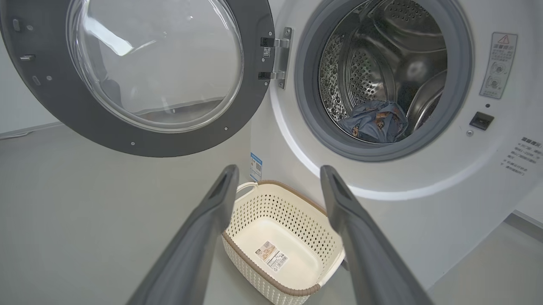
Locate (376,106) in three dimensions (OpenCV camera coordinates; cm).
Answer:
(29.3, -17.1, 57.7)

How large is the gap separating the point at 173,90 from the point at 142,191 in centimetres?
49.5

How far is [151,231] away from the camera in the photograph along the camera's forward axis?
0.609 metres

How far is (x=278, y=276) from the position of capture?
0.535 metres

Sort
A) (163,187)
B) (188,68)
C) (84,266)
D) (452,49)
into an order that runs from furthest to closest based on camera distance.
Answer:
(163,187)
(84,266)
(188,68)
(452,49)

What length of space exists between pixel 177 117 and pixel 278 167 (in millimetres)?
322

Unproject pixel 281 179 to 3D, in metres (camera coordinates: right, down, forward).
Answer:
(0.033, 0.038, 0.646)

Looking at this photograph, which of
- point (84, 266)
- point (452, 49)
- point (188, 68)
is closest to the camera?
point (452, 49)

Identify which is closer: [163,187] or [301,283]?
[301,283]

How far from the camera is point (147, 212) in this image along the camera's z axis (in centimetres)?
66.5

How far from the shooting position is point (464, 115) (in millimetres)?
301

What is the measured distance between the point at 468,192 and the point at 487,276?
21.59 inches

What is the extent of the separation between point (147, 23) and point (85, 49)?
108 millimetres

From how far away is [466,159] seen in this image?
1.025 ft

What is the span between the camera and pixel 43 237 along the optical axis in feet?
1.770

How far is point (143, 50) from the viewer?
1.114 feet

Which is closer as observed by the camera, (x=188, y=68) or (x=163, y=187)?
(x=188, y=68)

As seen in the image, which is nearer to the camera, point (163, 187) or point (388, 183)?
point (388, 183)

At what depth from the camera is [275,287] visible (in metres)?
0.397

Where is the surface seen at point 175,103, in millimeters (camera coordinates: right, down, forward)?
(-185, -124, 399)

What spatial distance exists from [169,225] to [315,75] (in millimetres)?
602

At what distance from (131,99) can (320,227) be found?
51.5 cm

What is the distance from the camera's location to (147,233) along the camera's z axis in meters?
0.602
